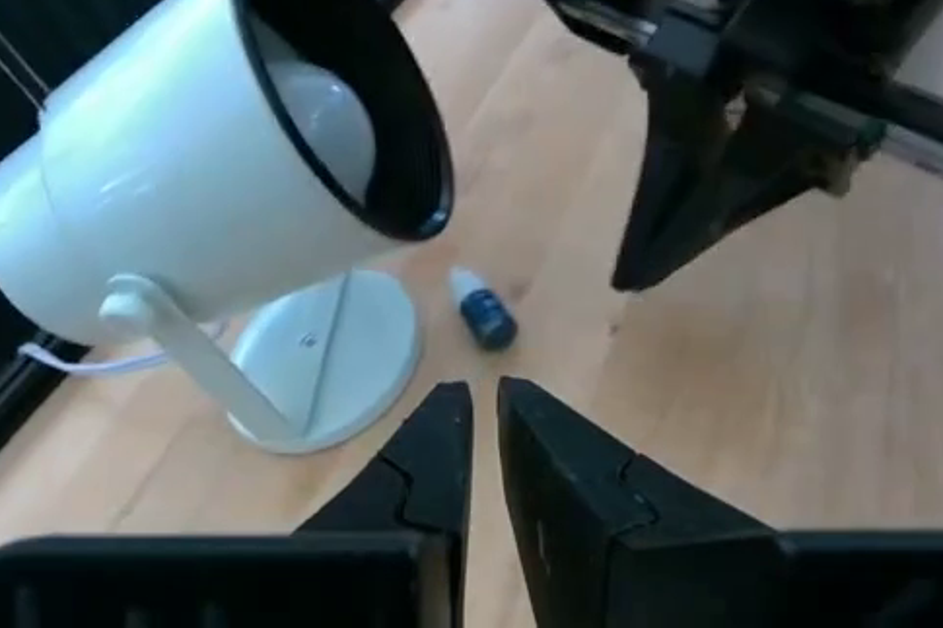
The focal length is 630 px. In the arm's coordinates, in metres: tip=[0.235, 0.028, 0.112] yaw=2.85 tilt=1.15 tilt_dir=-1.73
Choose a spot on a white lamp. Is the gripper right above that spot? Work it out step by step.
White lamp: pixel (181, 160)
Going straight down, the gripper lands at: (570, 623)
Offset right in the image ≈ -0.074 m
Offset up in the image ≈ 0.083 m
Image right, in the arm's axes = (cos(yaw), sin(yaw)) = (cos(2.85), sin(2.85)) = (-0.958, 0.287)
Image up, in the arm's axes = (-sin(yaw), cos(yaw)) = (-0.287, -0.958)
Move = offset right · image right + offset up · image up = -0.074 · (-0.958, 0.287) + 0.083 · (-0.287, -0.958) = (0.047, -0.101) m
Target = tip + move = (0.235, 0.028) + (0.047, -0.101) = (0.282, -0.073) m
Length of the move = √(0.047² + (-0.101)²) = 0.111 m
Lined up (within 0.02 m)? 0.111 ≥ 0.02, so no
